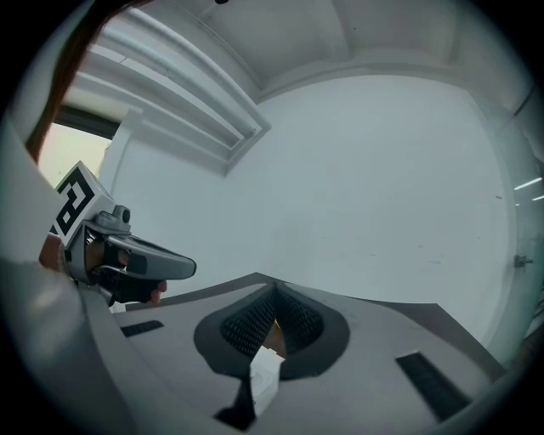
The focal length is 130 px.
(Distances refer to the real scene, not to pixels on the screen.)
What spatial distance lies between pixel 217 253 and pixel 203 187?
70.5cm

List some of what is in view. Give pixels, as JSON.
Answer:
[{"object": "pack", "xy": [263, 376]}]

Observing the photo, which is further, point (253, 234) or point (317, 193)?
point (253, 234)

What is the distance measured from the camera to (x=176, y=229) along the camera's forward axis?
980 mm

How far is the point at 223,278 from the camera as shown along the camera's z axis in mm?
1160

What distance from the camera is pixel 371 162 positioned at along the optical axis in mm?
663

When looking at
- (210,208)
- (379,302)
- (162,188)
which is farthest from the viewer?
(210,208)

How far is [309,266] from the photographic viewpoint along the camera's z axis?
0.778 m

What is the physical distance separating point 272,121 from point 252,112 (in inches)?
11.01

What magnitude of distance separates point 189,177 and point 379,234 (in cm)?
154.4

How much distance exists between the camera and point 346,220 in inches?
27.89

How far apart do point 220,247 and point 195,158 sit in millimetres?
940

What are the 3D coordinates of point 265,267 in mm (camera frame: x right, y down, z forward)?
(-62, 366, 942)

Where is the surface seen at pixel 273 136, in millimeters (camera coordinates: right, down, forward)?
(-5, -793, 1104)

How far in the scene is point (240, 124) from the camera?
1110mm

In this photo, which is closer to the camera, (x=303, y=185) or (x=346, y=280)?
(x=346, y=280)

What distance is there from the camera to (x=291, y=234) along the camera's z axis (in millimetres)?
874

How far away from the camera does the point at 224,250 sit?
1.211 metres
